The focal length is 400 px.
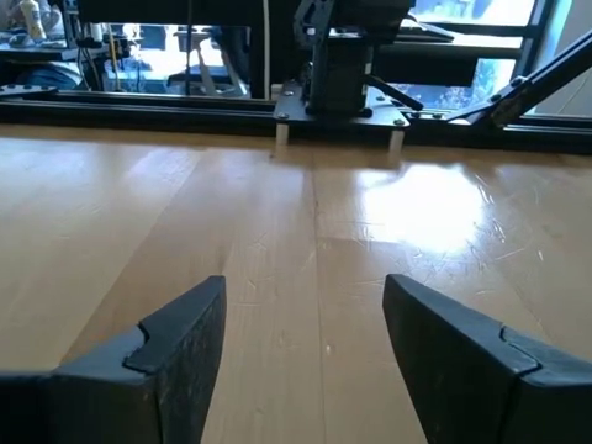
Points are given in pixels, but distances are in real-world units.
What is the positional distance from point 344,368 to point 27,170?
273 mm

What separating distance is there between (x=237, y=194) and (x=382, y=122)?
0.552 ft

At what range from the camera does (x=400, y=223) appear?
0.804 feet

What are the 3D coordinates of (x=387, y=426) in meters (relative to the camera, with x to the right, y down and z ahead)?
(0.029, 0.064, 0.125)

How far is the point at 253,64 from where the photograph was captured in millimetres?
649

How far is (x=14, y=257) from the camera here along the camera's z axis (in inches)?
7.43

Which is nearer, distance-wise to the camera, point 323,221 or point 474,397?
point 474,397

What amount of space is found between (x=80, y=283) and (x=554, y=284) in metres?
0.229

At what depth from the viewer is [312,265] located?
200 millimetres

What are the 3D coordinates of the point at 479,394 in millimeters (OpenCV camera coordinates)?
(29, 27, 64)

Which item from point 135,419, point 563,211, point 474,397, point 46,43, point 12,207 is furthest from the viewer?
point 46,43

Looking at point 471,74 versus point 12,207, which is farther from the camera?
point 471,74

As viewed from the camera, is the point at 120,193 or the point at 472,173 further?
the point at 472,173

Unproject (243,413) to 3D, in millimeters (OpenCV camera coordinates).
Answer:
(-17, 61, 124)

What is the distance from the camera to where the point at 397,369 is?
147 millimetres

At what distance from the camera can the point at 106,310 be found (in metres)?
0.161

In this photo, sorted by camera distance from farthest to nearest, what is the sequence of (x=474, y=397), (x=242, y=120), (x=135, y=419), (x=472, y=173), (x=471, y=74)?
(x=471, y=74), (x=242, y=120), (x=472, y=173), (x=474, y=397), (x=135, y=419)

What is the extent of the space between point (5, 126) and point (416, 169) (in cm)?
38.4

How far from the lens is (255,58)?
643 millimetres

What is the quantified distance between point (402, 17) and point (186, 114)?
207mm

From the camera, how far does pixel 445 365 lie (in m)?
0.074

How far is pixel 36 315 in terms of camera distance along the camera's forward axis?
0.154 m

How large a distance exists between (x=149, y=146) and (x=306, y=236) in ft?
0.637
